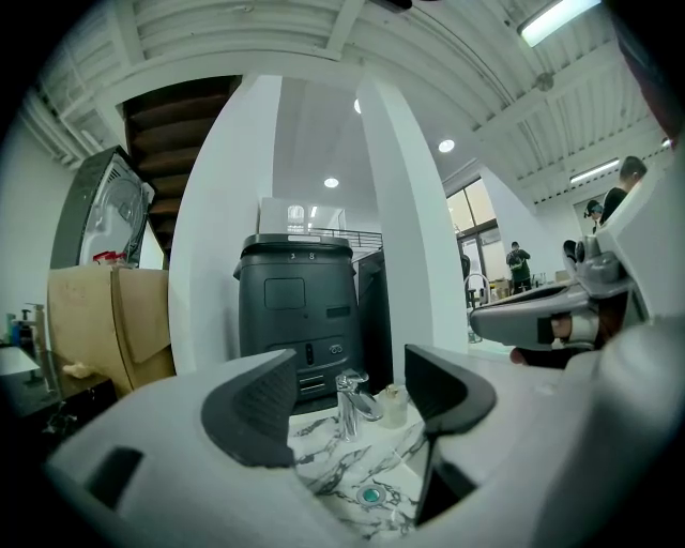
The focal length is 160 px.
[request] Find the depth of point (451, 181). [metres]
[reply] approx. 4.99 m
[request] Not the pixel distance, the real one: how far is point (451, 181) from point (427, 173), in metres?
[reply] approx. 6.39 m
[request] What distance is there between point (326, 141) and point (226, 352), in metres?
[reply] approx. 5.63 m
[request] how much further back is point (326, 141) compared to point (259, 215)
[metres]
[reply] approx. 2.47 m
[request] From where the camera sits, does point (389, 379) lie nearer than point (356, 142)?
[reply] yes
